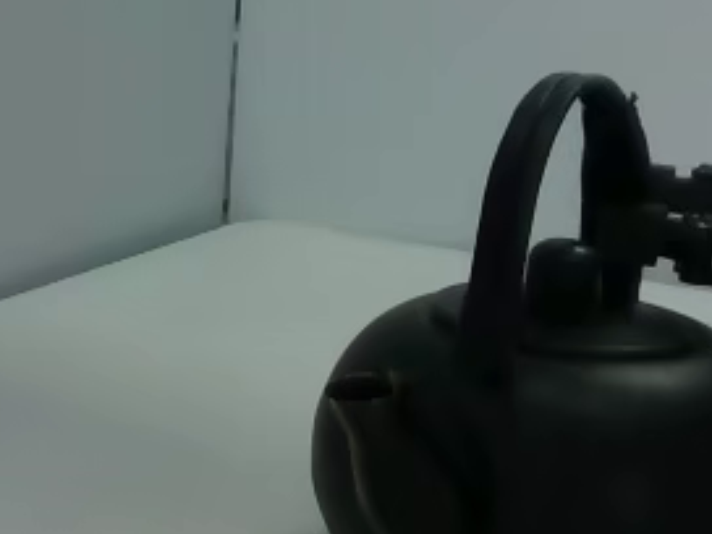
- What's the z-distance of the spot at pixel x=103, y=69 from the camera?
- around 32.6 in
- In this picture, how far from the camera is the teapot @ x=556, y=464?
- around 16.3 in
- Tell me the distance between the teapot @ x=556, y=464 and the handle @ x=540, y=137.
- around 3.4 in
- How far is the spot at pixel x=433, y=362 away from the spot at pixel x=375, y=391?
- around 2.1 in
